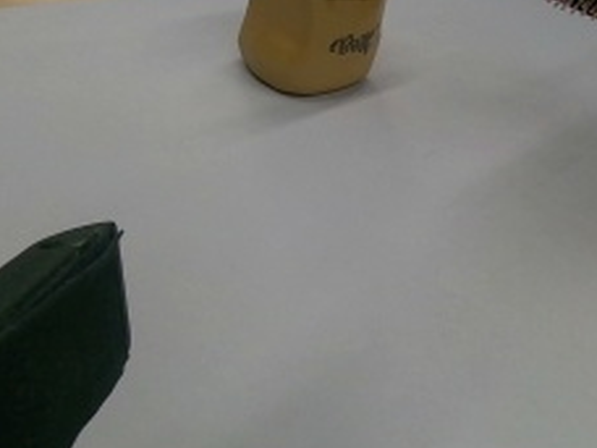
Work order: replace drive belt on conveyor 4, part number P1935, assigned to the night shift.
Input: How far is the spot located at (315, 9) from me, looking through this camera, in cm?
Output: 29.7 centimetres
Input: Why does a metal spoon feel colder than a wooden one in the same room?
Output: Metal conducts heat away from your hand faster than wood does.
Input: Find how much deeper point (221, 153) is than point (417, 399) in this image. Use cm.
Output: 9.0 centimetres
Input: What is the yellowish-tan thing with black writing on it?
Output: a container or pouch, partly cut off
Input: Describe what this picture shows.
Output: A pale, plain surface has a tan object with dark lettering at the top, a dark green gripper finger at the lower left, and a bit of something with dark reddish bristles or spikes in the top right corner.
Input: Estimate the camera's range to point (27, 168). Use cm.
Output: 25.2 centimetres
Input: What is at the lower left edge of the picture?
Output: a dark green gripper finger
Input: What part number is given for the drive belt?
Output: The part number for the drive belt is P1935.
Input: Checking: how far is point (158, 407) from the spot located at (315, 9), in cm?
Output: 21.3 centimetres
